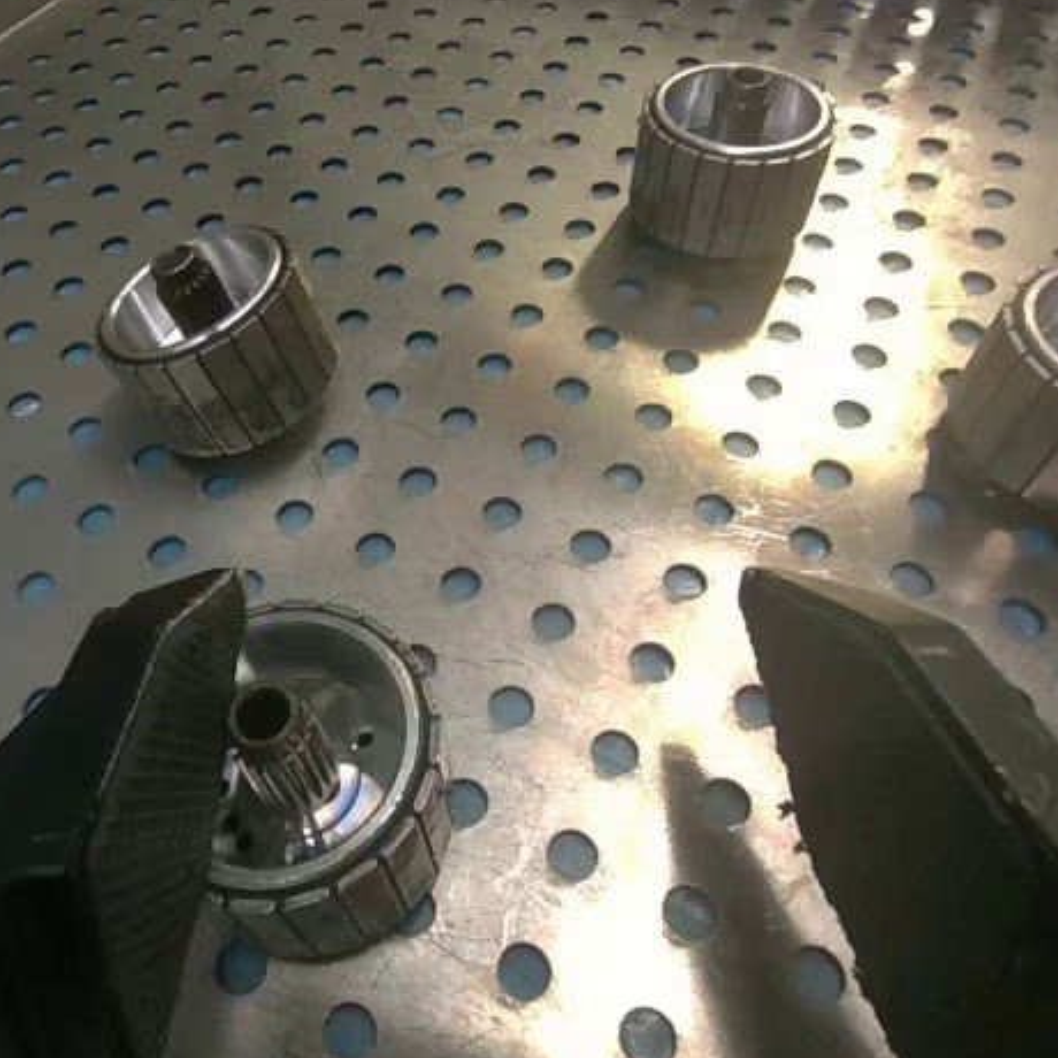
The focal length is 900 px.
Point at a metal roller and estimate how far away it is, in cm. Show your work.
Pixel: (750, 180)
Edges: (639, 147), (818, 173)
Span in pixels = sqrt((818 - 639)^2 + (173 - 147)^2) = 181 px
Real span: about 3.3 cm
Depth = focal length * real span / span in pixels = 900 * 3.3 / 181 = 16.4 cm
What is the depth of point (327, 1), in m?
0.27
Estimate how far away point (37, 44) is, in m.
0.26
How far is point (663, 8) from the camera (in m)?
0.25
